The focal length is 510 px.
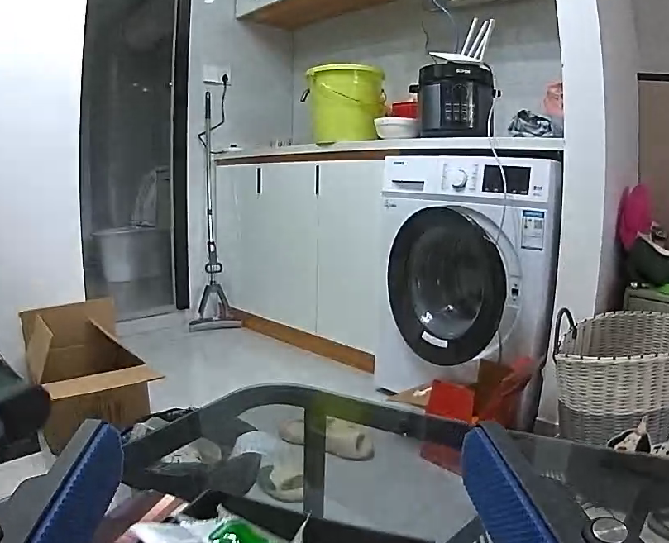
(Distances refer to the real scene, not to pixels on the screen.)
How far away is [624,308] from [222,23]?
2.29 metres

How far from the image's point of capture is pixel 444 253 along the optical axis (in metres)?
1.55

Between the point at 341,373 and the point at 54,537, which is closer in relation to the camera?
the point at 54,537

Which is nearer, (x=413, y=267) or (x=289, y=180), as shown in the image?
(x=413, y=267)

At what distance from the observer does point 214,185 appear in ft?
8.22

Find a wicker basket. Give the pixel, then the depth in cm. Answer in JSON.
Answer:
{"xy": [637, 377], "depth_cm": 93.3}

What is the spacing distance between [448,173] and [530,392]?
68.7 centimetres

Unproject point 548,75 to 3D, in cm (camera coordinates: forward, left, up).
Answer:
(175.0, -84.1, 76.3)

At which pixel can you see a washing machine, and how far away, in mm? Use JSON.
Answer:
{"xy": [464, 273], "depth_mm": 1529}

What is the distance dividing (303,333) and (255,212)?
1.983ft

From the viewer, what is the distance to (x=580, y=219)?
1.25 meters

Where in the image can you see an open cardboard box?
(83,373)

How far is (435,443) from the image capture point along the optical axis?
62.7 centimetres

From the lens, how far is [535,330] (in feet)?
4.42

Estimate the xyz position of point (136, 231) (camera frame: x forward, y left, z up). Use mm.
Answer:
(2358, 969, 206)

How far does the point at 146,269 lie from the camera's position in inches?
95.98

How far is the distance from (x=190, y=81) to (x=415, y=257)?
5.031 ft

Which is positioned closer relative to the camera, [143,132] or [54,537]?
[54,537]

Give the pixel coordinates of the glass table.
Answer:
[584, 484]

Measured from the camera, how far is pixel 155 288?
8.187ft

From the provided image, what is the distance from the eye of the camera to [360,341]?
1.94 meters
